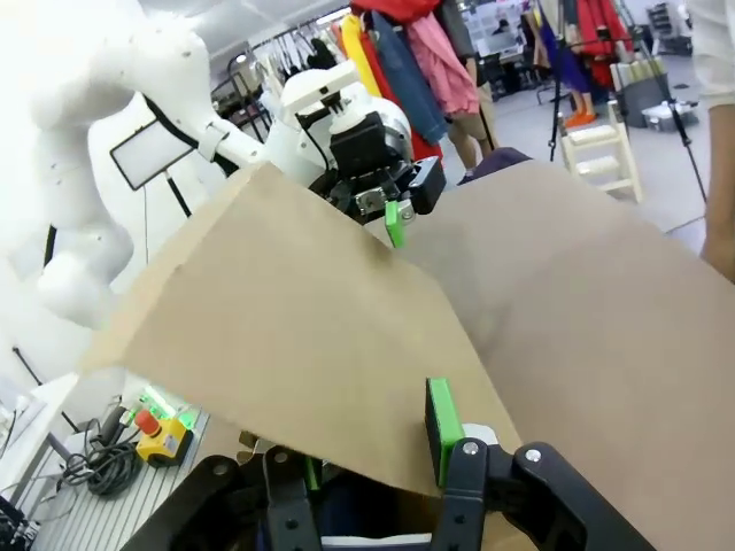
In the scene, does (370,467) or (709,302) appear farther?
(709,302)

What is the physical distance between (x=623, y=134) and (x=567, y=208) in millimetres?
2029

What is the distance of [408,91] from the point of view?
1.566 metres

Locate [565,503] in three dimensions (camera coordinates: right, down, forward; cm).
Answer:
(4.5, 5.0, 7.7)

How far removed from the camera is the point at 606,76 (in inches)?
121.19

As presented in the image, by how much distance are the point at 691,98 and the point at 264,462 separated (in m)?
4.673

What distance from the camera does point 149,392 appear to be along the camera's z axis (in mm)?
699

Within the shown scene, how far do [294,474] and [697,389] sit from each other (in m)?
0.298

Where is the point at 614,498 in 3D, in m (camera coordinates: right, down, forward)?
(0.157, 0.137, 0.206)

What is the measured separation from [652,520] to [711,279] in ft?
0.831

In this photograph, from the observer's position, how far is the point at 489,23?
5.263 meters

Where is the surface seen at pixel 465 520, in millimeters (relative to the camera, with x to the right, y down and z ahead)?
(22, 52, 80)

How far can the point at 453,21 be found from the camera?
5.035 feet

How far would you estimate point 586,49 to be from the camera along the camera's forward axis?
9.877ft

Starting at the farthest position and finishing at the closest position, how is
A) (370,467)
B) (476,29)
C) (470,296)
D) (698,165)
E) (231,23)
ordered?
(476,29), (231,23), (698,165), (470,296), (370,467)

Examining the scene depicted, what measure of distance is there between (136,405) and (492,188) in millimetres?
798

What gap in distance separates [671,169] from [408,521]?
9.706 ft

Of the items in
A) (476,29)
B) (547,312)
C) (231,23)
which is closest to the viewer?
(547,312)

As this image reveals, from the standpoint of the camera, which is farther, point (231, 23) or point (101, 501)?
point (231, 23)

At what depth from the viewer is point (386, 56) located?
1.502m

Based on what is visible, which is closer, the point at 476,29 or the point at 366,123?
the point at 366,123

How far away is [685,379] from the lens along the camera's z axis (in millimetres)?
245

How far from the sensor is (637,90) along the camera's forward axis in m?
2.866
